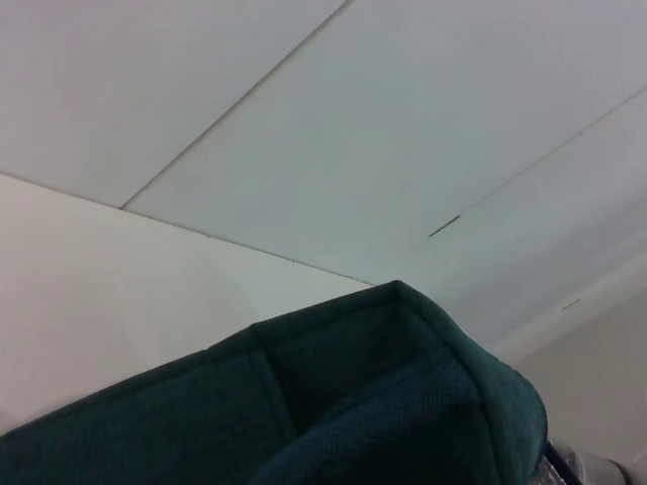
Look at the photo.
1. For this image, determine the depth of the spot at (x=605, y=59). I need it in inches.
21.6in.
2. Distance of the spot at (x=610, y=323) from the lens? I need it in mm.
1636mm.
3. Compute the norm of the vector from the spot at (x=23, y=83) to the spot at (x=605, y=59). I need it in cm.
47.0cm.
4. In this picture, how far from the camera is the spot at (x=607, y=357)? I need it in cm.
163.4cm.
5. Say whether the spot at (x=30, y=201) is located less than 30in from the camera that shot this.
Yes.
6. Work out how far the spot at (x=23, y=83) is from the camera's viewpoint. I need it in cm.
33.2cm.
